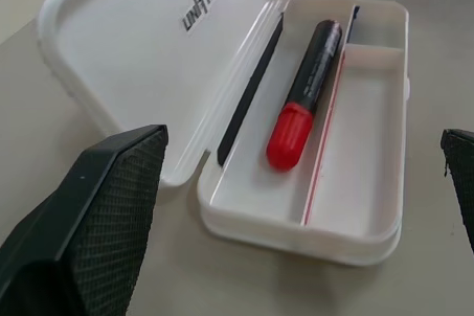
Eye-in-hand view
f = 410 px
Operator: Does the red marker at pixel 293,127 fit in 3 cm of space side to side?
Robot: yes
